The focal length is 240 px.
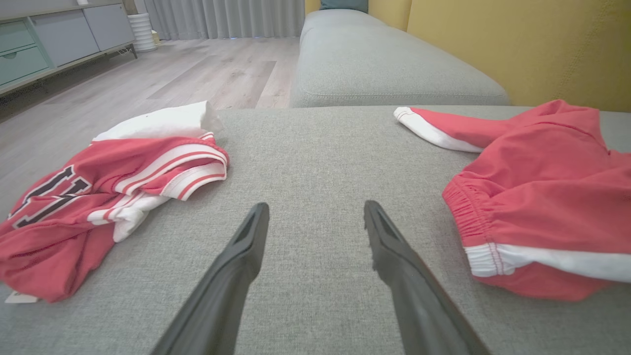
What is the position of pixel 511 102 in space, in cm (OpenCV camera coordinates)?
(52.9, -23.1, 62.9)

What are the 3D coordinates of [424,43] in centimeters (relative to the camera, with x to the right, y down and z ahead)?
(43.0, -57.1, 93.1)

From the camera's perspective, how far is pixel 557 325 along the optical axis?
0.466 ft

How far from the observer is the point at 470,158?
0.861ft

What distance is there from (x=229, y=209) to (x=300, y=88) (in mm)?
490

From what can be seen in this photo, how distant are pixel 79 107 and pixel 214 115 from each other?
5.832 feet

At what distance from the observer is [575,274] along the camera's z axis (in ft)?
0.43

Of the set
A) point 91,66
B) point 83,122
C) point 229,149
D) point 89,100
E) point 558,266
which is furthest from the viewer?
point 91,66

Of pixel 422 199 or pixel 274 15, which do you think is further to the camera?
pixel 274 15

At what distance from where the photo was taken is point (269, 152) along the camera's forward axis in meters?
0.29

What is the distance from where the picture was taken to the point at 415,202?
217mm

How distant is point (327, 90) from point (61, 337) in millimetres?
576

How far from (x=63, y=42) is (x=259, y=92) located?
1531mm

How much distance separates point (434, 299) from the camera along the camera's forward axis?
6.1 cm

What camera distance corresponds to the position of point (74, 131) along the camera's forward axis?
3.836ft

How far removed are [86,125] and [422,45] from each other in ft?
5.40

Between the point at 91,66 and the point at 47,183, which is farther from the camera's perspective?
the point at 91,66

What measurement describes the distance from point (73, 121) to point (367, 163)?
5.735 feet

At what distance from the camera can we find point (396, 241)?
81 mm

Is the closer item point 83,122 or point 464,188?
point 464,188

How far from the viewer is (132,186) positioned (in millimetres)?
214

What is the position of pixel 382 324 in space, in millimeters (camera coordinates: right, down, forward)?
(42, 85, 148)

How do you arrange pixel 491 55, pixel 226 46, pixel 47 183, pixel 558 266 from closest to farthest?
pixel 558 266, pixel 47 183, pixel 491 55, pixel 226 46
